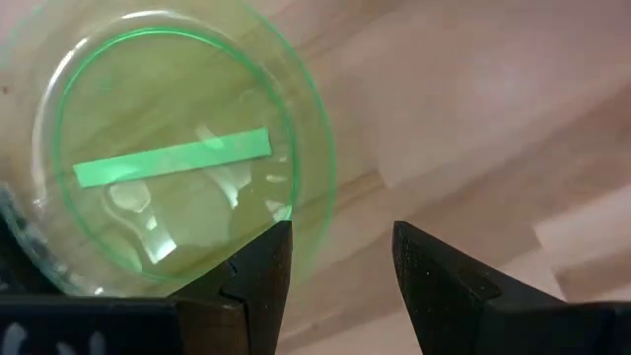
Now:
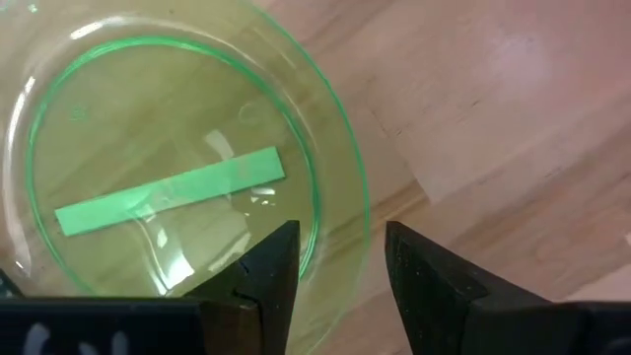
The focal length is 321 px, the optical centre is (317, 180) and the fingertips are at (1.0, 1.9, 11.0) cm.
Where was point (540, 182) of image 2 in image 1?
[479, 174]
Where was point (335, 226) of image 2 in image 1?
[307, 201]
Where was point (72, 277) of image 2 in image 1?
[81, 224]
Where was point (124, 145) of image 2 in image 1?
[139, 115]
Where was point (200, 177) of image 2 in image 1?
[199, 149]
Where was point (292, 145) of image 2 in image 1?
[281, 128]
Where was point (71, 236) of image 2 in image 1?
[85, 188]
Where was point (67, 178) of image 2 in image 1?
[88, 138]
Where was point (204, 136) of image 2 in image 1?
[206, 115]
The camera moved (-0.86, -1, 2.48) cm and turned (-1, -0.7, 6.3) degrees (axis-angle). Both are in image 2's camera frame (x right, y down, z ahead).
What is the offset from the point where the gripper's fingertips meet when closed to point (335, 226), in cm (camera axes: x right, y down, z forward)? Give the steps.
Same point in image 1: (307, 201)
Lens distortion: small
Without the rotation = (307, 201) rotated by (1, 0.7, -6.3) degrees = (313, 196)
Disparity in y = 196 - 226 = -30 px
Pixels from centre = 196 - 180 = 16 px
Depth = (focal length * move down - pixels from centre * move ahead) / disparity = (321 * (-1) - 16 * 2.48) / (-30) = (-321 - 39.68) / (-30) = -360.68 / (-30) = 12.0 cm
Right of the camera = (x - centre x) * depth / focal length = (335 - 317) * 12.0 / 321 = 0.7 cm
Down from the camera = (y - centre y) * depth / focal length = (226 - 180) * 12.0 / 321 = 1.7 cm
From the fingertips = (right, down, depth) - fingertips = (0.7, 1.7, 12.0) - (1.0, 1.9, 11.0) = (-0.3, -0.2, 1.0) cm
If I closed now, would that point be between the fingertips? maybe
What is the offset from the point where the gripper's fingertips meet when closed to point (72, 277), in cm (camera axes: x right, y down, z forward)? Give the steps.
Same point in image 1: (81, 224)
Lens distortion: small
Without the rotation = (81, 224) rotated by (1, 0.7, -6.3) degrees = (94, 243)
Disparity in y = 243 - 277 = -34 px
Pixels from centre = 243 - 180 = 63 px
Depth = (focal length * move down - pixels from centre * move ahead) / disparity = (321 * (-1) - 63 * 2.48) / (-34) = (-321 - 156.24) / (-34) = -477.24 / (-34) = 14.0 cm
Right of the camera ≈ -10.9 cm
Down from the camera ≈ 4.3 cm
From the fingertips = (right, down, depth) - fingertips = (-10.9, 4.3, 14.0) - (1.0, 1.9, 11.0) = (-11.9, 2.4, 3.0) cm
If I closed now, would that point be between the fingertips? no
